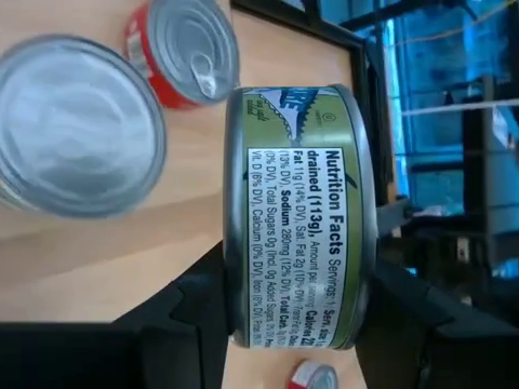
The short round green-labelled tin width? In inches, please.
around 1.3 in

What's the overall length of the short round green-labelled tin? In inches, please.
around 2.5 in

Of the short round green-labelled tin and the red-sided can, which is a longer way from the camera?
the red-sided can

